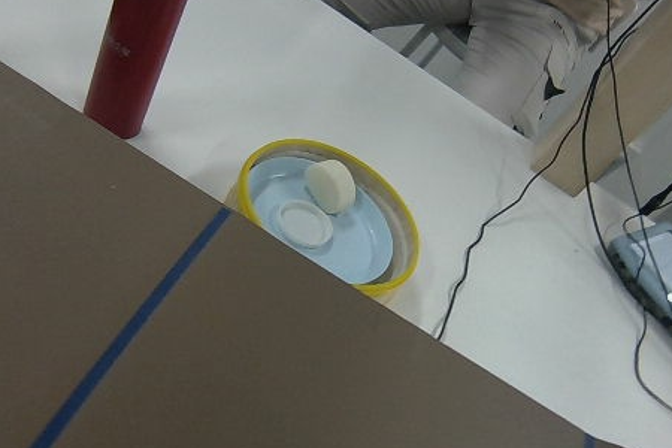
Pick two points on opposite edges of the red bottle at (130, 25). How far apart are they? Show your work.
Actual size ≈ 6.1 cm
Endpoints: (108, 18), (171, 40)
Apparent size = sqrt((171 - 108)^2 + (40 - 18)^2) = 67 px
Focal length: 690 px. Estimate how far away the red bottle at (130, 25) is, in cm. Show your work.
Distance = focal length * actual size / apparent size = 690 * 6.1 / 67 = 62.8 cm
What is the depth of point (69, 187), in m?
0.561
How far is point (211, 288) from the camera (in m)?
0.563
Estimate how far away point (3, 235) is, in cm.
50.8
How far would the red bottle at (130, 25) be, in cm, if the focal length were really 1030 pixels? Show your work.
Distance = focal length * actual size / apparent size = 1030 * 6.1 / 67 = 93.8 cm
